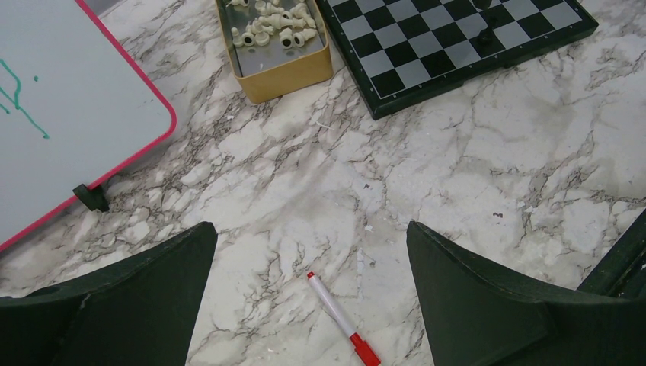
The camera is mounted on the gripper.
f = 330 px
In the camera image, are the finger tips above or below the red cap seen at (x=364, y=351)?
Above.
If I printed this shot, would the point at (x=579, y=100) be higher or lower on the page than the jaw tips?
Higher.
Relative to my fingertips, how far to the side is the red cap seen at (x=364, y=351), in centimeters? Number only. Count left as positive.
-4.2
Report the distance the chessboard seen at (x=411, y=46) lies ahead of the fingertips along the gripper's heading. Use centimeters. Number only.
30.5
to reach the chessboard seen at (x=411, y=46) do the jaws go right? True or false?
True.
